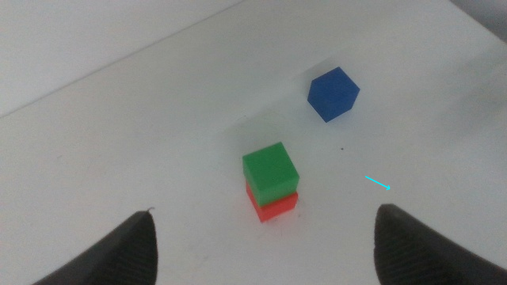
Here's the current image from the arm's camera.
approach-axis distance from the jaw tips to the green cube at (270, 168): 255 millimetres
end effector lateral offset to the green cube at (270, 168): right 15 millimetres
